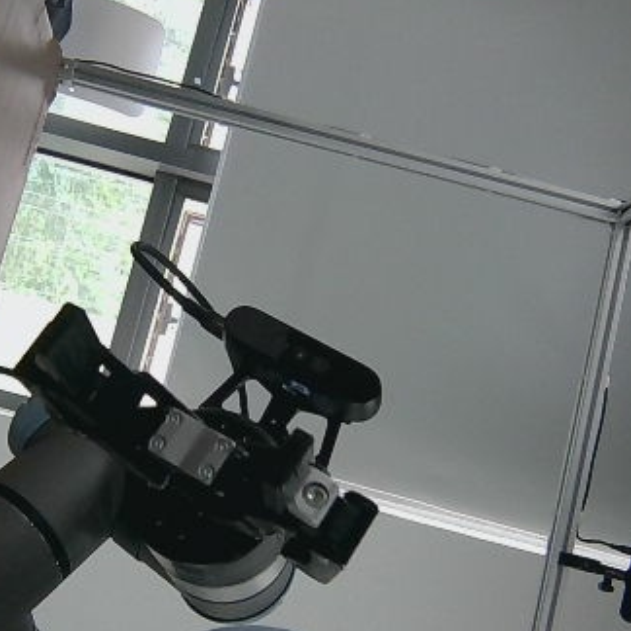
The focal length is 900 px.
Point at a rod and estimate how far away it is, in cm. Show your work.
Position in the image: (121, 84)
Opposite edges: (63, 70), (620, 210)
Apparent span = √((620 − 63)² + (210 − 70)²) = 574 px
Physical span ≈ 89.0 cm
Distance = focal length × physical span / apparent span = 900 × 89.0 / 574 = 139.5 cm
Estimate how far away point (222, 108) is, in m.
1.384
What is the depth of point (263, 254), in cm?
263.9
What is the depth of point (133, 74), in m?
1.377
